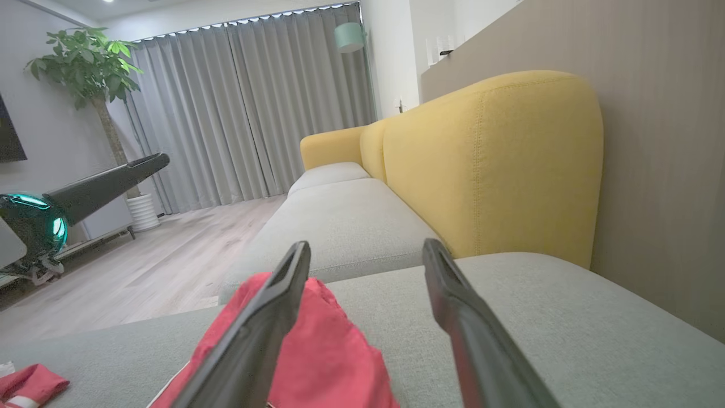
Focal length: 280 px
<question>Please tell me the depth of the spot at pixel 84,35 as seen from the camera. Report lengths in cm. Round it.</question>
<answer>236 centimeters</answer>
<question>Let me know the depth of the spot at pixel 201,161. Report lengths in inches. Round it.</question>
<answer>136 inches</answer>
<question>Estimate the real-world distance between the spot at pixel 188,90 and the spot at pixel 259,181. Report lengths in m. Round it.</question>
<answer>1.30 meters</answer>
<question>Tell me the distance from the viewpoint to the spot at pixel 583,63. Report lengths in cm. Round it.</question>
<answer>61 centimeters</answer>
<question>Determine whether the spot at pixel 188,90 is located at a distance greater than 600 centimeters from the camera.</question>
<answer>nope</answer>
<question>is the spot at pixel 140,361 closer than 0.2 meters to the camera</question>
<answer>nope</answer>
